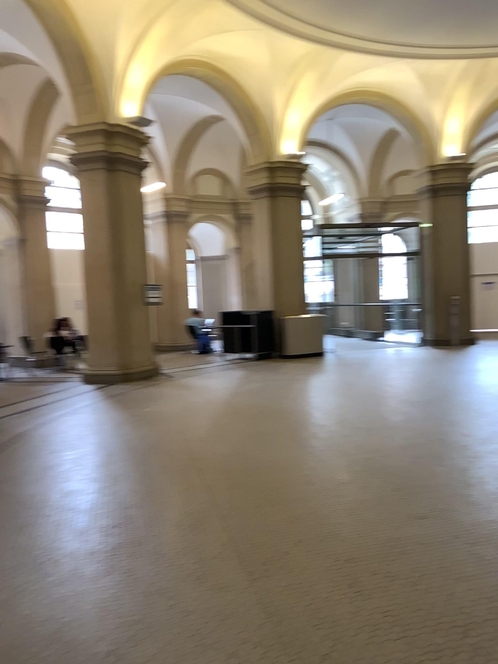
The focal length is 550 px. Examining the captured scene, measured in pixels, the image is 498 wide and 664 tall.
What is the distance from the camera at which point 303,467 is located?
4543 millimetres

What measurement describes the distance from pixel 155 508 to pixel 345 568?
148 cm

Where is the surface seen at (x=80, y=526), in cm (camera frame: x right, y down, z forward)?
(-109, 126, 355)

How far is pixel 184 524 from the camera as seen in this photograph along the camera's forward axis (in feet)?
11.5

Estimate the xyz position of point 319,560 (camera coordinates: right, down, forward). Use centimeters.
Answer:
(37, 123, 294)

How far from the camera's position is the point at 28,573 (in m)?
2.95

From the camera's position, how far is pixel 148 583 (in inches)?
110

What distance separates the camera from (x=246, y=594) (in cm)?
265

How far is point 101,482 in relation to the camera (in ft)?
14.3

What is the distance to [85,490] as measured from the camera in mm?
4203

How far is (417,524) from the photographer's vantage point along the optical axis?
11.0 ft

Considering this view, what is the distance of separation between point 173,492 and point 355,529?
1.42 meters

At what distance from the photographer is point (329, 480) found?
4207mm

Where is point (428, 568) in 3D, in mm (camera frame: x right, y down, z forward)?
(911, 1218, 2826)
